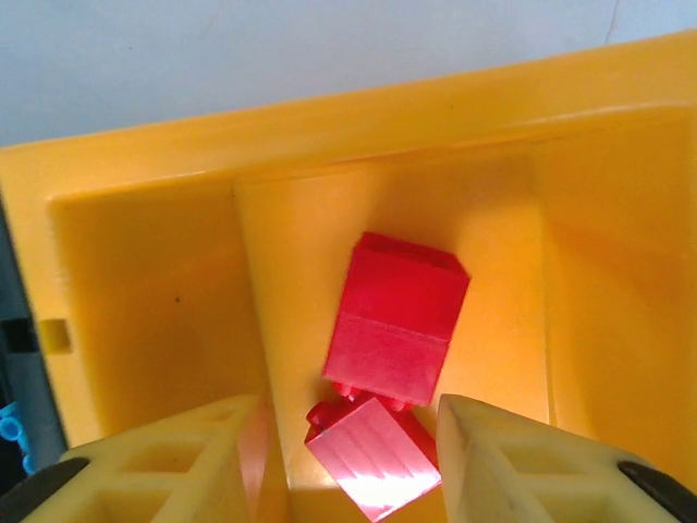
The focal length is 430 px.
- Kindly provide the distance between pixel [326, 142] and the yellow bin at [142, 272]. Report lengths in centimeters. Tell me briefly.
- 5.8 cm
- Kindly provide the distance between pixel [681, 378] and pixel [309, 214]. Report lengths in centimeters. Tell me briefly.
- 10.5 cm
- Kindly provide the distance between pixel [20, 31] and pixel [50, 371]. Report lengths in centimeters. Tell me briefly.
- 13.8 cm
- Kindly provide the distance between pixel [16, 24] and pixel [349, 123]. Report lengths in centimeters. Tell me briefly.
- 15.8 cm
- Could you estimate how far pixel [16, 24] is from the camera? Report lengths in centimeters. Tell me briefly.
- Somewhere near 15.1 cm.
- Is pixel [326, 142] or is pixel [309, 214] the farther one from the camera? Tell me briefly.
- Farther: pixel [309, 214]
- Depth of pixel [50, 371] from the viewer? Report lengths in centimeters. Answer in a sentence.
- The depth is 8.3 cm.
